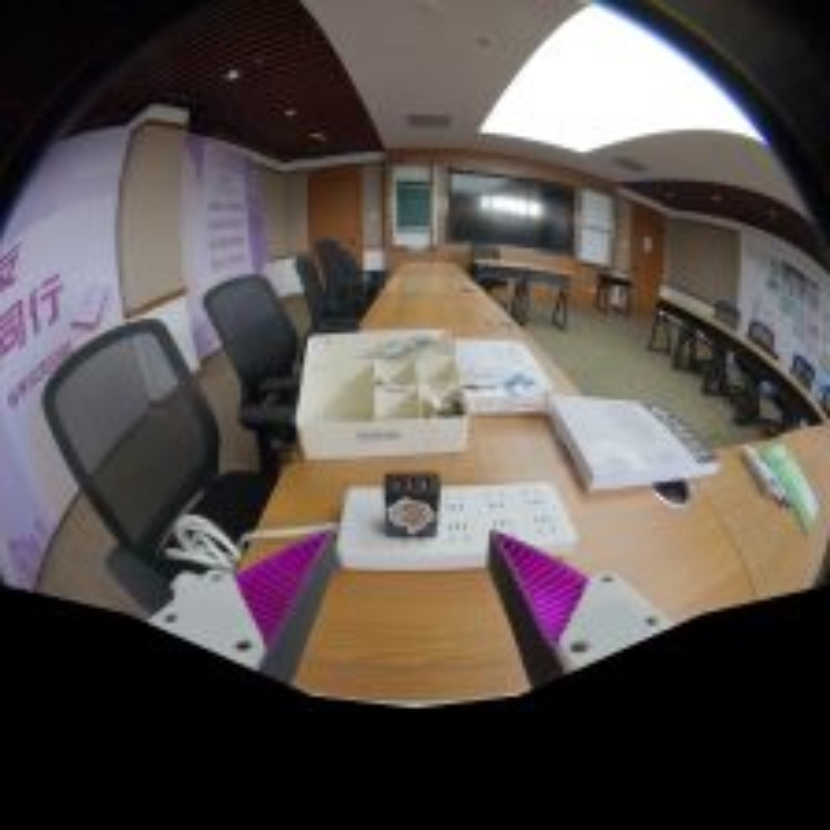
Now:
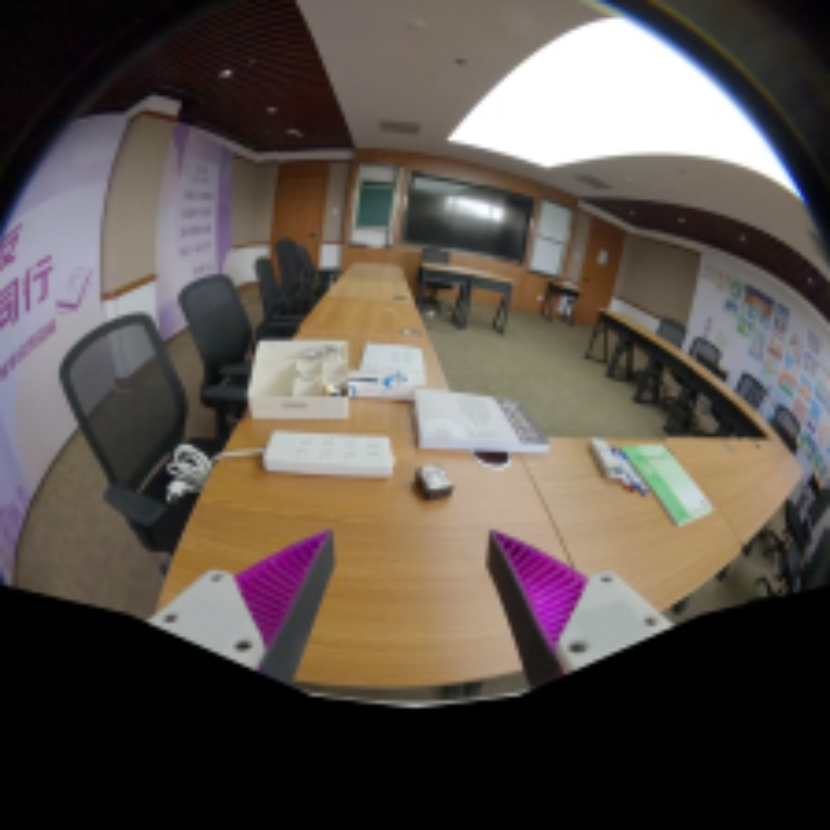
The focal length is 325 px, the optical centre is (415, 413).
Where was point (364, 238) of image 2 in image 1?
[408, 241]
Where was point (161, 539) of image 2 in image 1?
hidden
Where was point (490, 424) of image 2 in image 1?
[660, 442]
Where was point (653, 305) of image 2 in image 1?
[703, 290]
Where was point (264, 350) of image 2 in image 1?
[318, 348]
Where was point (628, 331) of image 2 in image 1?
[693, 320]
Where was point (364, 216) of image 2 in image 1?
[405, 218]
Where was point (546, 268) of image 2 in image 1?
[595, 259]
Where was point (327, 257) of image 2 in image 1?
[371, 262]
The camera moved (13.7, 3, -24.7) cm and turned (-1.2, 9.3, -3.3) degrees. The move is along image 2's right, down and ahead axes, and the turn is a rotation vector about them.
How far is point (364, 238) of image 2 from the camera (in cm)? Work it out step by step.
Match in image 1: (408, 241)
Lens distortion: too large to triangulate
Depth by eye ≈ 475.4 cm
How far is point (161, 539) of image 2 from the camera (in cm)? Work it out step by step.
Match in image 1: hidden, so can't triangulate
Depth by eye ≈ 62.5 cm
